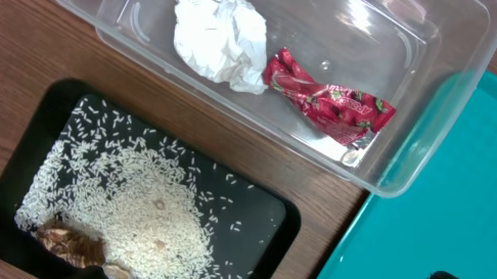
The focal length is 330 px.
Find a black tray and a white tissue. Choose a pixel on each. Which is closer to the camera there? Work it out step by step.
Black tray: at (254, 247), depth ≈ 36.5 cm
White tissue: at (220, 34), depth ≈ 30.5 cm
Compare the depths: 30.5 < 36.5
Closer: white tissue
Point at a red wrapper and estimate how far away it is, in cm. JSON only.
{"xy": [347, 111], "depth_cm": 30.8}
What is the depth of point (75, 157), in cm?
34.3
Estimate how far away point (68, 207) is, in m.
0.347
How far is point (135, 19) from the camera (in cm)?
33.2
